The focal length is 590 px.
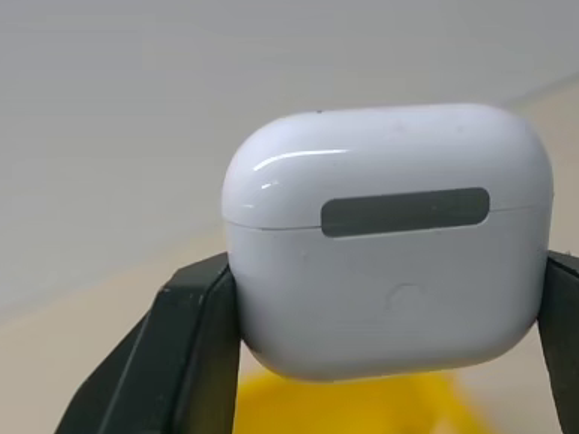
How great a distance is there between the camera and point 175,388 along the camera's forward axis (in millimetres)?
64

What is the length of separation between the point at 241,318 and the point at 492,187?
1.69 inches

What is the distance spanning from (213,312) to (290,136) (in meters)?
0.03

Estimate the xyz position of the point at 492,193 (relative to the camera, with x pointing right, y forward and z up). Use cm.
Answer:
(2.9, 8.3, 0.3)

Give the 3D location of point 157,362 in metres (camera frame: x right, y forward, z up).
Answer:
(-0.015, 0.067, -0.017)

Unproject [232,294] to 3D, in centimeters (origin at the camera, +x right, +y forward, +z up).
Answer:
(-0.9, 9.1, -1.2)

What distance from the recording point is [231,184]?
86 millimetres

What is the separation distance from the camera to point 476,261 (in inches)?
3.35

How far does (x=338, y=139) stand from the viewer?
0.08m

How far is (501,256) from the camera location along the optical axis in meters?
0.09

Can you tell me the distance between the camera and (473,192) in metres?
0.08

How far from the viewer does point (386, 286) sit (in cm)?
8.7

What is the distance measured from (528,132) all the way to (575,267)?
21 mm

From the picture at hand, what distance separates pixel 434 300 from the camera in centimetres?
8.7

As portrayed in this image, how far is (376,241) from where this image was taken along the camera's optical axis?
8.4 centimetres

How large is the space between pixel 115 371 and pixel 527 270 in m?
0.06

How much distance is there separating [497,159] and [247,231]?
0.04 m

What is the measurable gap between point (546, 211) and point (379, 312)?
29mm
